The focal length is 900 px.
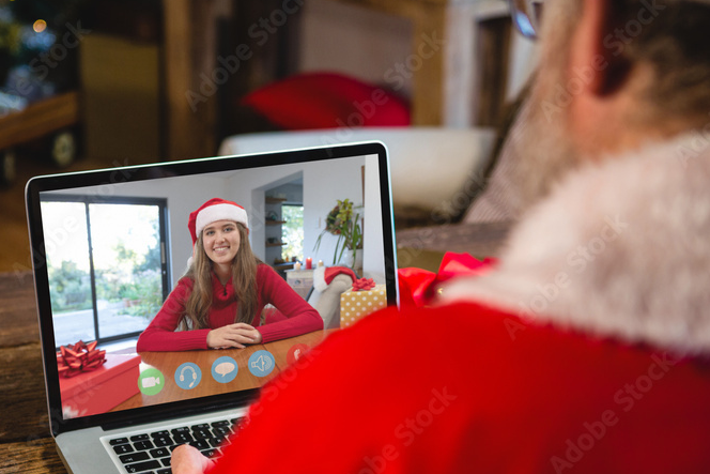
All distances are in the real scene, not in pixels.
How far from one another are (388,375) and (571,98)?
0.17 meters

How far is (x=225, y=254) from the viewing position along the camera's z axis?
90 centimetres

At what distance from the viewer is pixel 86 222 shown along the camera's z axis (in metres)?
0.86

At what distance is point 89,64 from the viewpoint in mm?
3524

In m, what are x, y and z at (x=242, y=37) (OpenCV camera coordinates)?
(-0.45, -0.79, 3.58)

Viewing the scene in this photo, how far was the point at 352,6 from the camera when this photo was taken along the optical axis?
3.27 m

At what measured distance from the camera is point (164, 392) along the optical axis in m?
0.89

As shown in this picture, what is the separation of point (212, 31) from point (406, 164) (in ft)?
5.41

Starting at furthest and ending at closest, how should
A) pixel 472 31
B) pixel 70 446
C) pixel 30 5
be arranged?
pixel 30 5 > pixel 472 31 > pixel 70 446

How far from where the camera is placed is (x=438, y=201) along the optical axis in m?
1.97

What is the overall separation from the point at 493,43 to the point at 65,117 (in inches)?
71.3

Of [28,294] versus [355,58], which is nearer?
[28,294]

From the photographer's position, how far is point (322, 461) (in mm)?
438

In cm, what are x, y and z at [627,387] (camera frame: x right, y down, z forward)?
(12, 7, 42)

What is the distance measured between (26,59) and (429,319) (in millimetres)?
2994

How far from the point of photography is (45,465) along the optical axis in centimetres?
81

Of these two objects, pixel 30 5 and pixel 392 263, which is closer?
pixel 392 263

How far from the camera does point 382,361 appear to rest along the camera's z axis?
44 centimetres

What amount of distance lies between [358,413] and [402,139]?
1559 millimetres

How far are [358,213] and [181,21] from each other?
97.3 inches

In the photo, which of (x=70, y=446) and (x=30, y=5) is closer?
(x=70, y=446)

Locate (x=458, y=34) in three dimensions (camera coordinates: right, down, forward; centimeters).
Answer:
(26, -52, 234)

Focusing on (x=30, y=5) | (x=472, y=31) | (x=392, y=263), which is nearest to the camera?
(x=392, y=263)
